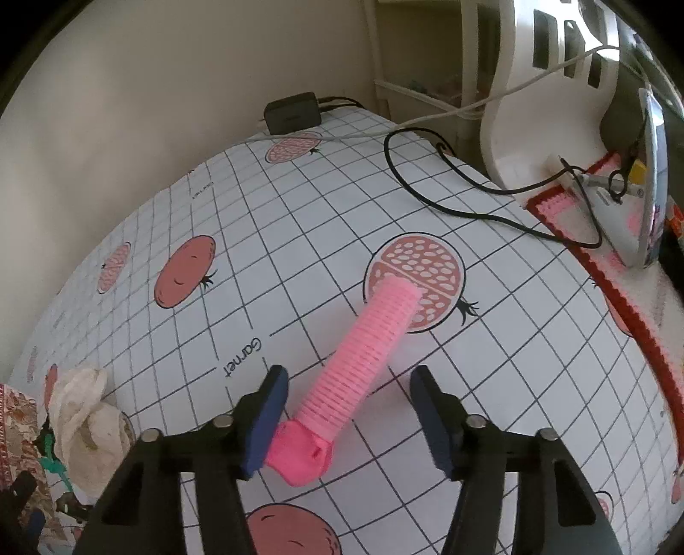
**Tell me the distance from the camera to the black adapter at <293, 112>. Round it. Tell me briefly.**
I'd say 25 cm.

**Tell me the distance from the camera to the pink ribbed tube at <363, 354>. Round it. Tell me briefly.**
I'd say 12 cm.

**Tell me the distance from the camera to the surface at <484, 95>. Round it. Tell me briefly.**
I'd say 21 cm.

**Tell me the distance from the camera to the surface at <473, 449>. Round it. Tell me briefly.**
I'd say 6 cm.

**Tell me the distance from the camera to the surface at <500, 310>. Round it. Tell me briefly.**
I'd say 14 cm.

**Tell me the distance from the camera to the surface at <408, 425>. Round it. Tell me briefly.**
I'd say 12 cm.

